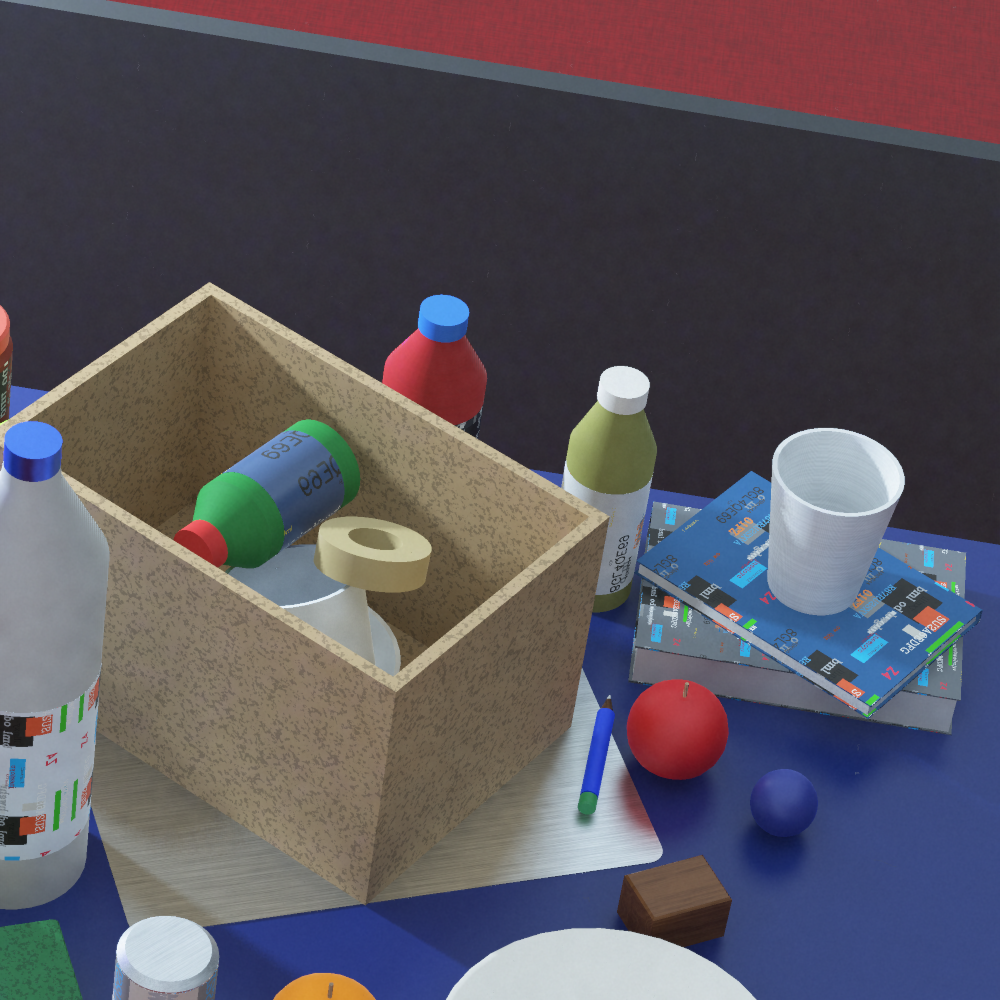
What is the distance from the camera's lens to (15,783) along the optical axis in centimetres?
225.1

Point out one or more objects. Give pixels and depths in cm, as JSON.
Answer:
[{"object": "bottle", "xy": [272, 497], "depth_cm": 237.1}]

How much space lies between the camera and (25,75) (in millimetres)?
2824

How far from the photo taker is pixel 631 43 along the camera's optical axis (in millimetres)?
4153

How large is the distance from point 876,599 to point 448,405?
29.0 centimetres

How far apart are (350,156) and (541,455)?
290 mm

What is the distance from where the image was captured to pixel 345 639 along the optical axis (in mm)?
2362

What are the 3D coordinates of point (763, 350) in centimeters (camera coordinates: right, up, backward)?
(18.6, 10.5, -291.1)

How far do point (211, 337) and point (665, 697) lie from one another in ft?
1.157

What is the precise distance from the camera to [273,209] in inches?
113.24

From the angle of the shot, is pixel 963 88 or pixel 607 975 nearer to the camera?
pixel 607 975

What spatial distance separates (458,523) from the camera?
96.04 inches

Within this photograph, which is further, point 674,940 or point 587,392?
point 587,392

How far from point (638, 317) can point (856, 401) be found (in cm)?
16.9

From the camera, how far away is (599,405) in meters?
2.480

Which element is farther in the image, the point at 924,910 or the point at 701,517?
the point at 701,517

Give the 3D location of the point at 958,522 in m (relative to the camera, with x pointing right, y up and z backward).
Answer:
(0.333, -0.016, -2.995)

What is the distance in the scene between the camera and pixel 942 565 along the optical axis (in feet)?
8.483
